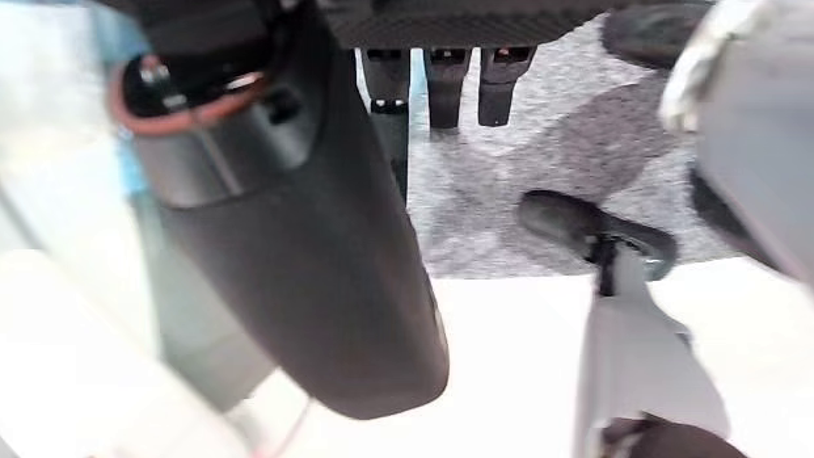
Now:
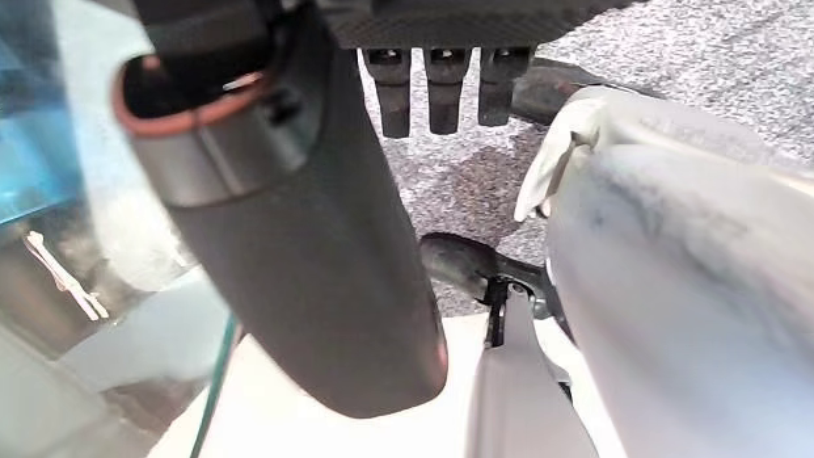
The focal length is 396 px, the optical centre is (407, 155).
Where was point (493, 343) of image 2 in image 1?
[605, 294]
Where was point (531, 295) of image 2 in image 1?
[643, 255]
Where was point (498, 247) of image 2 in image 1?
[605, 206]
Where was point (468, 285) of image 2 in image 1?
[572, 243]
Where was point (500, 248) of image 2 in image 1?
[606, 207]
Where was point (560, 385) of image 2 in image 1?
[678, 336]
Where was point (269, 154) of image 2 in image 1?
on the gripper
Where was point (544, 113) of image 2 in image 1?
[671, 58]
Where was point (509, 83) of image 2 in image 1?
on the gripper
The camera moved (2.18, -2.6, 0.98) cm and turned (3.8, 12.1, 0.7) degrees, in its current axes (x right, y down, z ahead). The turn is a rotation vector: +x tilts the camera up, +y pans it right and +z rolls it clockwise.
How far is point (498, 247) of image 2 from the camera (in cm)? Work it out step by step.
Same point in image 1: (605, 206)
Lens distortion: small
Without the rotation = (605, 206) rotated by (-3.8, -12.1, -0.7) degrees = (511, 226)
Parallax in y = 226 - 247 = -21 px
Pixels from centre = 226 - 155 = 71 px
Depth = (focal length · move down - pixels from centre · move ahead) / parallax = (396 · (-2.6) - 71 · 0.98) / (-21) = (-1029.6 - 69.58) / (-21) = -1099.18 / (-21) = 52.3 cm
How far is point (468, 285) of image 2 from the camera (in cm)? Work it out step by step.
Same point in image 1: (572, 243)
Lens distortion: small
Without the rotation = (572, 243) rotated by (-3.8, -12.1, -0.7) degrees = (483, 263)
Parallax in y = 263 - 285 = -22 px
Pixels from centre = 263 - 155 = 108 px
Depth = (focal length · move down - pixels from centre · move ahead) / parallax = (396 · (-2.6) - 108 · 0.98) / (-22) = (-1029.6 - 105.84) / (-22) = -1135.44 / (-22) = 51.6 cm
